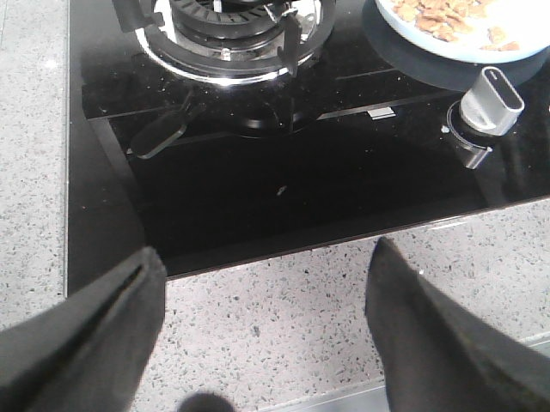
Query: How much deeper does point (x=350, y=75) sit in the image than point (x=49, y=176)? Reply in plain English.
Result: Around 5.5 cm, I think.
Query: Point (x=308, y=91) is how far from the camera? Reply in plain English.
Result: Approximately 35.3 cm.
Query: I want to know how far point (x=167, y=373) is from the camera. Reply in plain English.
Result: I'd estimate 24.0 cm.
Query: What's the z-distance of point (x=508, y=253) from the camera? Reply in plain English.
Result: Depth: 28.4 cm.
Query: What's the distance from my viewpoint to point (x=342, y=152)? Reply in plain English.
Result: It's 32.1 cm away.
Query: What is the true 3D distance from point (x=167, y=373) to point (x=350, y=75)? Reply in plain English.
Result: My estimate is 26.8 cm.
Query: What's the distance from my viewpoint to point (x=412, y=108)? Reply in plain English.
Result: That's 34.5 cm.
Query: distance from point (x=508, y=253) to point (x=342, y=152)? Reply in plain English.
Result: About 13.2 cm apart.
